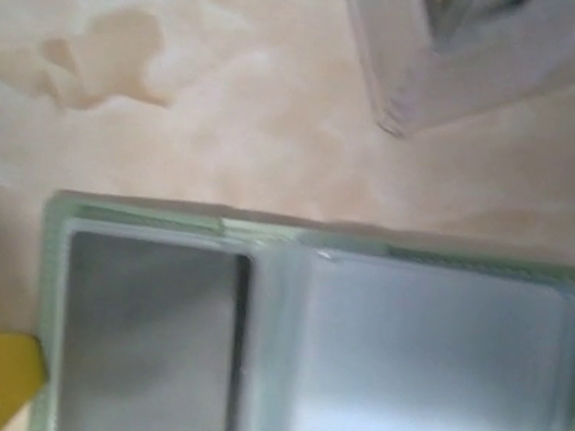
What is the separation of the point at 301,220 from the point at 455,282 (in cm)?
4.1

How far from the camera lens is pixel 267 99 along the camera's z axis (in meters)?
0.15

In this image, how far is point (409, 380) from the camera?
0.14 meters

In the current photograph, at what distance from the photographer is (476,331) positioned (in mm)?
133

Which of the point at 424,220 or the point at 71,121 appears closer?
the point at 424,220

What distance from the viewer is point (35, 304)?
0.18 metres

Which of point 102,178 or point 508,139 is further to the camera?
point 102,178

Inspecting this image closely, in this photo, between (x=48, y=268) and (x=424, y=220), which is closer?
(x=424, y=220)

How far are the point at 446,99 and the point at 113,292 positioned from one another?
0.344 feet

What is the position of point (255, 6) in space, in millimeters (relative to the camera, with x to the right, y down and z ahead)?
(-8, -53, 155)

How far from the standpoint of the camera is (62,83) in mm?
177

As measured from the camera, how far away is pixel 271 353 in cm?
15.2

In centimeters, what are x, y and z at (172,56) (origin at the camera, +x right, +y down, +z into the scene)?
(-3.0, -4.2, 16.4)

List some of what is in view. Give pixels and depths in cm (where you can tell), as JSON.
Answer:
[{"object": "dark grey card", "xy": [151, 370], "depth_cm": 16.6}, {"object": "clear box", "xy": [569, 26]}]

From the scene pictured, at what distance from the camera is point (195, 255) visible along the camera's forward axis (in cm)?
16.1

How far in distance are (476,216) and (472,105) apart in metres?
0.03

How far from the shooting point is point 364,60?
0.472ft

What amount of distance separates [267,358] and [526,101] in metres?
0.09
